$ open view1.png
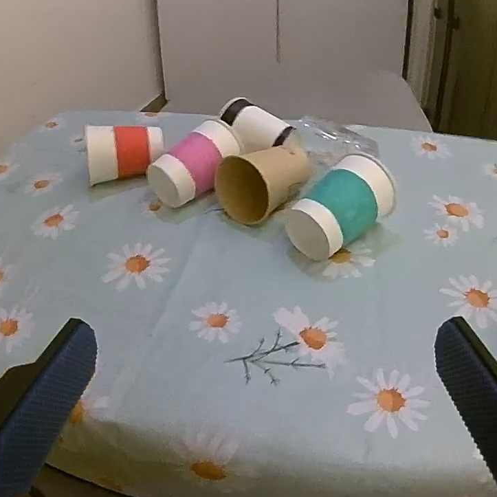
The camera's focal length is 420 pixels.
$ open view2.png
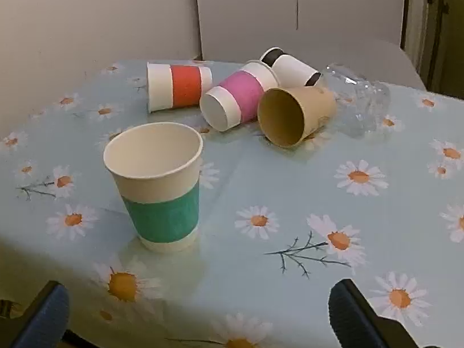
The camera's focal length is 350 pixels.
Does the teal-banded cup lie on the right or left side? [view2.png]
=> left
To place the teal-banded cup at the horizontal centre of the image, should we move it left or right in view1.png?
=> left
